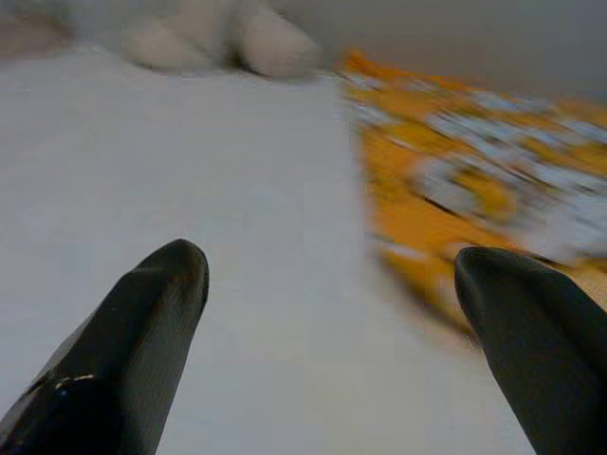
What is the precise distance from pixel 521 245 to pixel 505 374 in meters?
0.351

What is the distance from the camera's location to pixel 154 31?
911 millimetres

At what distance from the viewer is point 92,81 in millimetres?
791

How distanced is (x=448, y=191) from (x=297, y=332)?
0.286 m

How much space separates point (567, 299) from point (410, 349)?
0.224 metres

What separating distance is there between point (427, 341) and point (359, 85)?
714 millimetres

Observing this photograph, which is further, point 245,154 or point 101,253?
point 245,154

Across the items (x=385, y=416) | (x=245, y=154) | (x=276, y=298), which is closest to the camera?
(x=385, y=416)

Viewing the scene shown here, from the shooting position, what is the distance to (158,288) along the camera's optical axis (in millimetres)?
73

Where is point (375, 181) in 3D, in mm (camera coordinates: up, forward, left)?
(53, 493, -92)

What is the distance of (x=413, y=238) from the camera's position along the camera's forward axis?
382 mm

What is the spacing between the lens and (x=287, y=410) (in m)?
0.231

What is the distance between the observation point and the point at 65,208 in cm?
39.3

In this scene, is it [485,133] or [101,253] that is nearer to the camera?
[101,253]

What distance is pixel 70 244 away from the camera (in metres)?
0.344

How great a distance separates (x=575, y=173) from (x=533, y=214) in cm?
20.9

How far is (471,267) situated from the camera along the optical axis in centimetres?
9.5

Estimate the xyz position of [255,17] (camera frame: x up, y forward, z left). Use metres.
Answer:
(0.482, 0.898, 0.112)

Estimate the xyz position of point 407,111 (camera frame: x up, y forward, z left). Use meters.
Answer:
(0.224, 0.768, -0.208)

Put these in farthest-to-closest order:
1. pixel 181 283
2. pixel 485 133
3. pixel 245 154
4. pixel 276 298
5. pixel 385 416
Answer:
pixel 485 133
pixel 245 154
pixel 276 298
pixel 385 416
pixel 181 283

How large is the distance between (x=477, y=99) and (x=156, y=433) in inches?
38.19

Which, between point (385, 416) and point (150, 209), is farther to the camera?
point (150, 209)

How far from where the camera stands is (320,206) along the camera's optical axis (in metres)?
0.441
